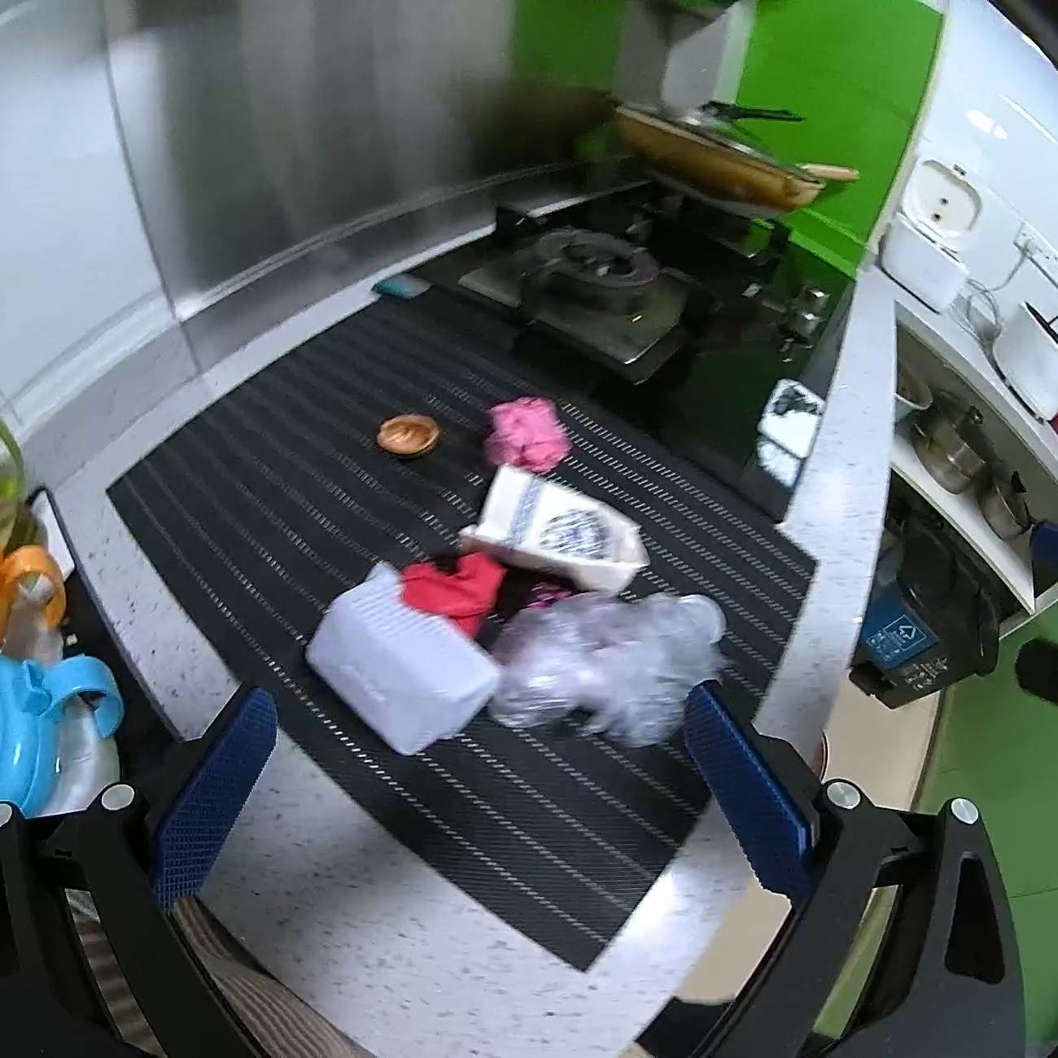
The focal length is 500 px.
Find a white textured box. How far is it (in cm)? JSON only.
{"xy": [404, 670], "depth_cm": 19.2}
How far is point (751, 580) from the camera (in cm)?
28.6
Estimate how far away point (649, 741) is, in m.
0.22
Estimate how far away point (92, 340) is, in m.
0.27
